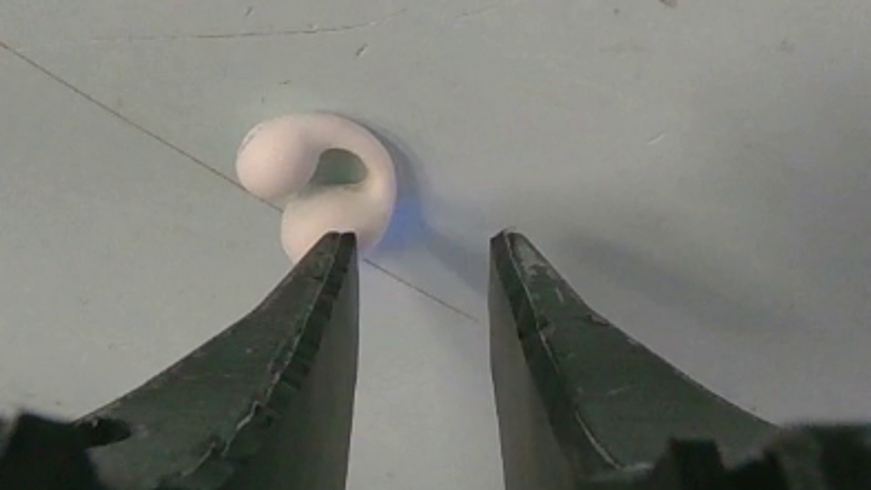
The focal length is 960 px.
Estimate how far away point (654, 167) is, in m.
0.17
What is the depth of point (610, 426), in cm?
7.4
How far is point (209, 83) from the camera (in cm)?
15.0
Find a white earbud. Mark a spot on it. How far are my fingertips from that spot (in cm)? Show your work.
Where the fingertips would meet: at (421, 247), depth ≈ 14.9 cm
White earbud: at (275, 165), depth ≈ 15.4 cm
Ahead = object depth - fingertip depth = 15.4 - 14.9 = 0.5 cm
Right of the fingertips ≈ -2.4 cm
Down from the fingertips ≈ -1.3 cm
Total distance = √(ahead² + right² + down²) = √(0.5² + (-2.4)² + (-1.3)²) = 2.8 cm
